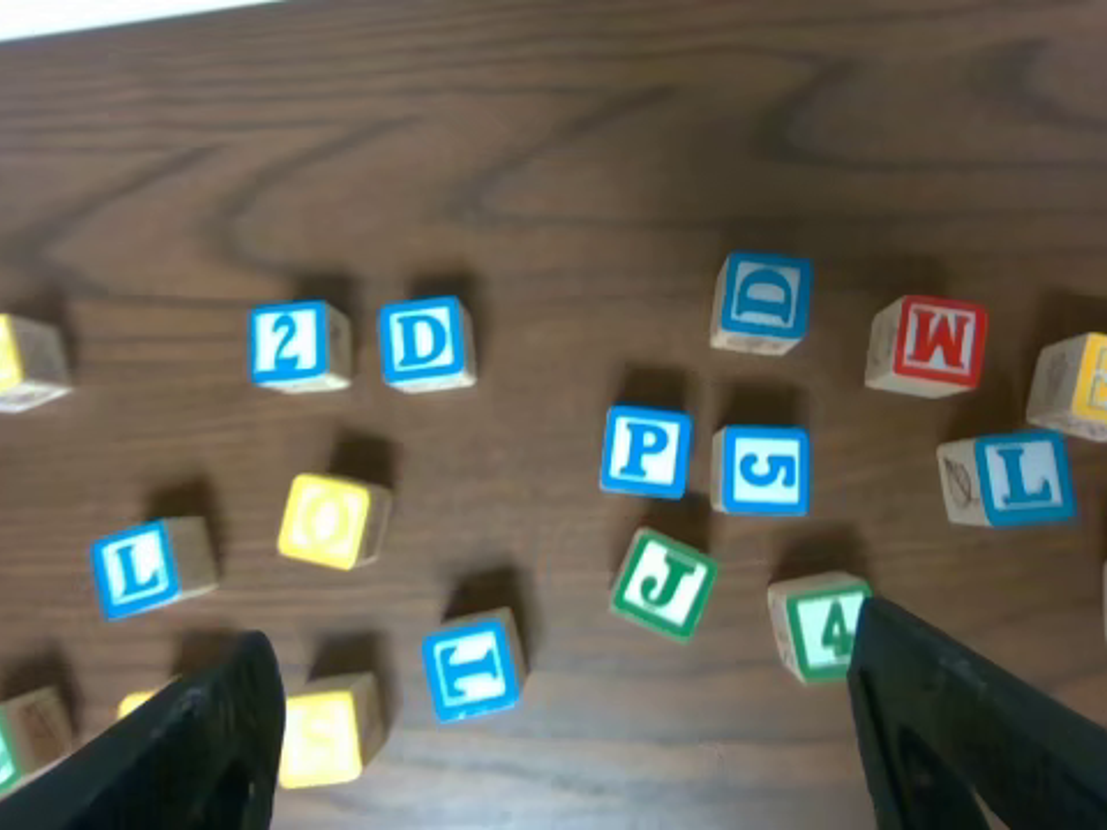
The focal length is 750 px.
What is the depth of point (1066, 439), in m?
0.287
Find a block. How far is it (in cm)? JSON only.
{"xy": [1101, 376], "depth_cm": 25.9}
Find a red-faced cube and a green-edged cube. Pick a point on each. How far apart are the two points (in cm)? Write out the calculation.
Red-faced cube: at (928, 333), depth: about 26.5 cm
Green-edged cube: at (667, 579), depth: about 26.4 cm
Gap in the image plane: about 12.8 cm
Depth gap = 26.5 - 26.4 = 0.1 cm
Total distance = sqrt(gap in the image plane^2 + depth gap^2) = sqrt(12.8^2 + 0.1^2) = 12.8 cm
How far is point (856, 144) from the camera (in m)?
0.308
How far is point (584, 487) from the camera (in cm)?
30.0
